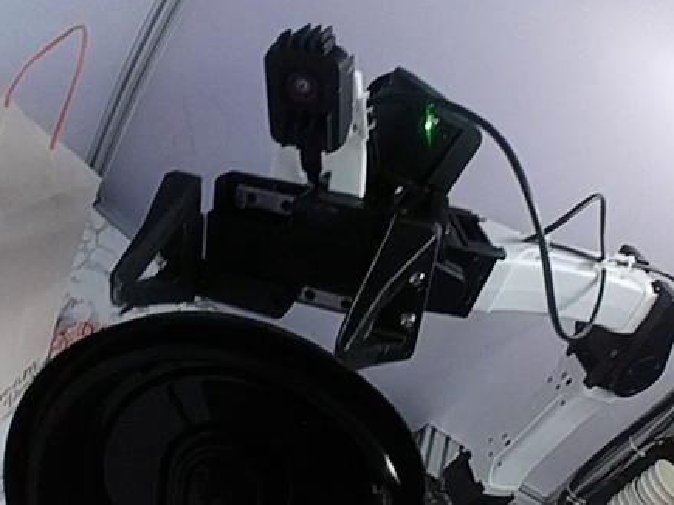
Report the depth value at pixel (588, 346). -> 47.6 centimeters, roughly.
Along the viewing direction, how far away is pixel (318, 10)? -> Close to 68.9 centimeters.
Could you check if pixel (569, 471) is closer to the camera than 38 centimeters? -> Nope.
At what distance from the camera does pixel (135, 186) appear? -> Close to 87.4 centimeters.
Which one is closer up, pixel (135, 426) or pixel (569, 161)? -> Pixel (135, 426) is closer.
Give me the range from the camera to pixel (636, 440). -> 71.0 centimeters from the camera.
